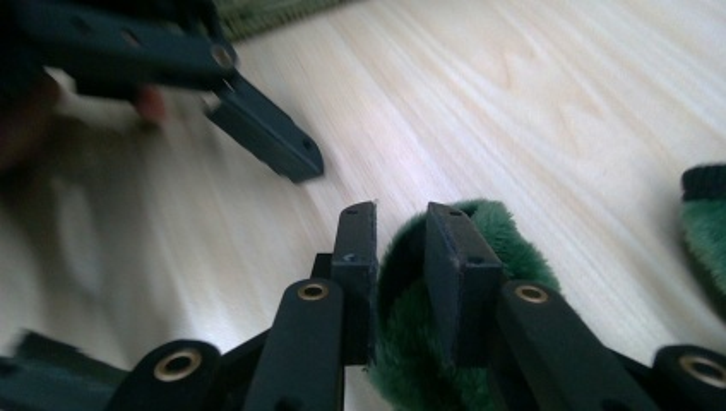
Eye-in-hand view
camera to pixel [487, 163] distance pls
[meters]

0.145m.

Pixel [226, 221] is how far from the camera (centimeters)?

14.0cm from the camera.

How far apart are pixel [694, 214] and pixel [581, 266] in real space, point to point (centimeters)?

roughly 3.4cm

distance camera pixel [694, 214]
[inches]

Somewhere near 4.4in.

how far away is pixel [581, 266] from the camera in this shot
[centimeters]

Roughly 12.5cm.

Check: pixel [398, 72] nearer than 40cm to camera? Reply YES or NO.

YES

